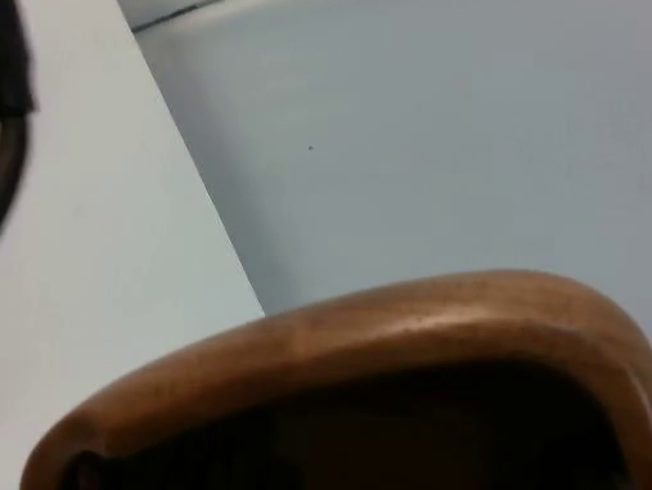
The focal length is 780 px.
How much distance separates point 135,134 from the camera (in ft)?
1.710

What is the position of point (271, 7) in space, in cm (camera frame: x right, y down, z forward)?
(-3.4, -15.2, 51.0)

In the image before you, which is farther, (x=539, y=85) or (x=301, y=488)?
(x=539, y=85)

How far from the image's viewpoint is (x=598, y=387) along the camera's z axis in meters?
0.099

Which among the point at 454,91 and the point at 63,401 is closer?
the point at 63,401

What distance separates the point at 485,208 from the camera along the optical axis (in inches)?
20.21

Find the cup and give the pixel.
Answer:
(431,347)

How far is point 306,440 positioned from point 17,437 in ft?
1.118

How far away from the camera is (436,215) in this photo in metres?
0.532

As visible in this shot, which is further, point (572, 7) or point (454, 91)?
point (454, 91)

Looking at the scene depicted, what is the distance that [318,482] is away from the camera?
123mm

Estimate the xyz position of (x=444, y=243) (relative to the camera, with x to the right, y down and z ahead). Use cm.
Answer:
(8.2, -0.1, 54.0)

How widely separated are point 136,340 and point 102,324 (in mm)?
30

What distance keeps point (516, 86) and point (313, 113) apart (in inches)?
5.44

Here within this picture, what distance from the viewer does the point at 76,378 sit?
1.481 ft

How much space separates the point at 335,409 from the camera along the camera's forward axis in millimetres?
120

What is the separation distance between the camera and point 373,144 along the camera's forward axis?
0.527 meters

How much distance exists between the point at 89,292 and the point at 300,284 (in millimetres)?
192
